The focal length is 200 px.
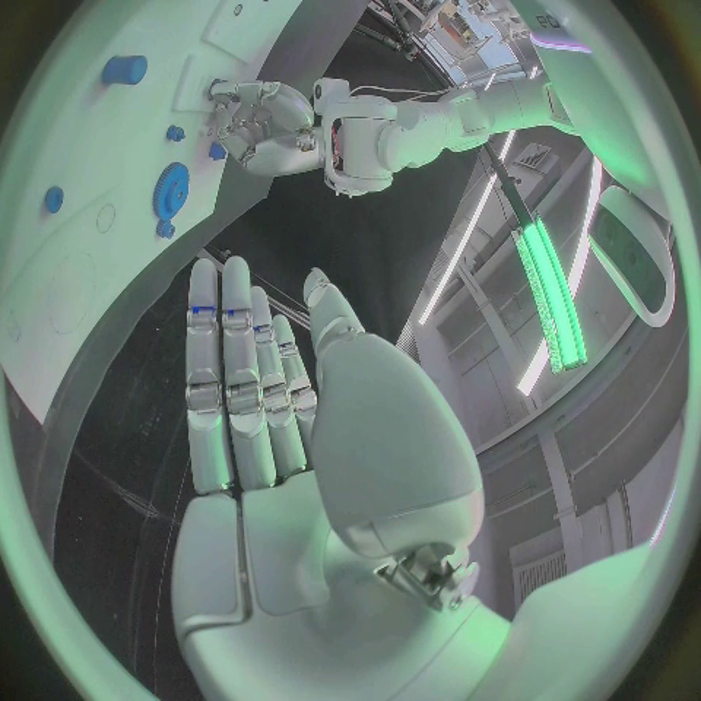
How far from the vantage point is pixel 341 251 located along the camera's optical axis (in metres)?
1.161

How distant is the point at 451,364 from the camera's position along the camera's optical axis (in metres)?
2.781

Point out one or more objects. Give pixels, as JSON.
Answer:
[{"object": "board", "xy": [59, 292]}]

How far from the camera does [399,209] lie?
112.3 cm

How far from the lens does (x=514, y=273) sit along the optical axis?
81.96 inches

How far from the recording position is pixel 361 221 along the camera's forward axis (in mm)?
1109

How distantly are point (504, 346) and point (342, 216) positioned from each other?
77.17 inches

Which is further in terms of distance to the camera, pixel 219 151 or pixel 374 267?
pixel 374 267

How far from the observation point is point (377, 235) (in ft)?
3.835

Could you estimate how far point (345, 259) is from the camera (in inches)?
46.68

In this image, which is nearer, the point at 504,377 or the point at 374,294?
the point at 374,294

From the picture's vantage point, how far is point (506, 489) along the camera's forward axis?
1.522 m

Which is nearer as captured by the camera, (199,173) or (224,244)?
(199,173)

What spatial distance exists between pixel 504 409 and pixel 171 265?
3.008 meters

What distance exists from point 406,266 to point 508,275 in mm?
2155

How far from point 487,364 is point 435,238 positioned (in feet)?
6.332

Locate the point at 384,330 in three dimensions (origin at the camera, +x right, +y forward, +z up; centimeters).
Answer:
(31.7, 147.3, 11.7)

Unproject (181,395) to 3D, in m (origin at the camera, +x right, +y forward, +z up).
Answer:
(-0.666, 0.646, -0.149)
